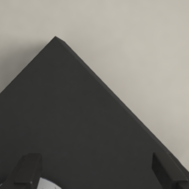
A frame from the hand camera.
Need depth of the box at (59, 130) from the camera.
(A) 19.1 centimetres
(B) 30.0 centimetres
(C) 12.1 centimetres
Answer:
(A)
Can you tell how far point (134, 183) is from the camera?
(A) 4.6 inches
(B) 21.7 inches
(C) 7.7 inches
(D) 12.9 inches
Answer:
(C)
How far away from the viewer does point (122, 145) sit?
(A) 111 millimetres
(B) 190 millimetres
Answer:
(B)
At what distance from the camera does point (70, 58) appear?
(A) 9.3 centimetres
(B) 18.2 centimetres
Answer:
(B)
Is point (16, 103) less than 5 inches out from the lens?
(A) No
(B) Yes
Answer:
(A)
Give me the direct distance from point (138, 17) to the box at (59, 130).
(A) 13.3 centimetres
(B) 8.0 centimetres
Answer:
(A)
